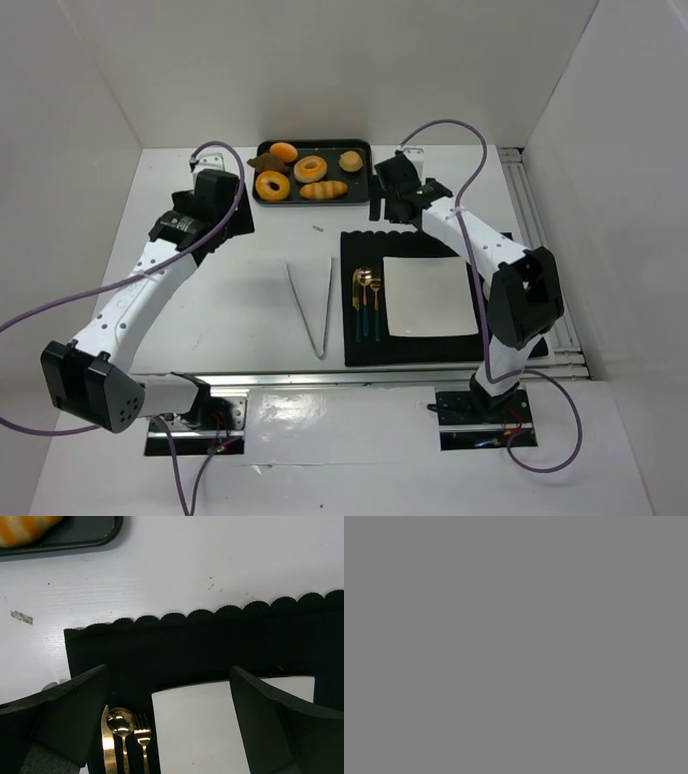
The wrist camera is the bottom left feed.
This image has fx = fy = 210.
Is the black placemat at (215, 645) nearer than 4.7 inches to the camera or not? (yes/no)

no

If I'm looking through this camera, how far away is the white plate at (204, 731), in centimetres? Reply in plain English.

In this image, the depth of the white plate at (204, 731) is roughly 28.3 centimetres.

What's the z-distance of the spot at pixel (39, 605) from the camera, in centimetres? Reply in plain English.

Measured from the camera, the spot at pixel (39, 605) is 28.2 centimetres away.

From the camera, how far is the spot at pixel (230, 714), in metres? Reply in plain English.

The camera sees the spot at pixel (230, 714) at a depth of 0.278 metres.

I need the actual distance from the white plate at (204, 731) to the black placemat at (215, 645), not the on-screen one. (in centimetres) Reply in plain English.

The black placemat at (215, 645) lies at a distance from the white plate at (204, 731) of about 11.7 centimetres.

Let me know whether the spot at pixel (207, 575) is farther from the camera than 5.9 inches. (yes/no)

yes

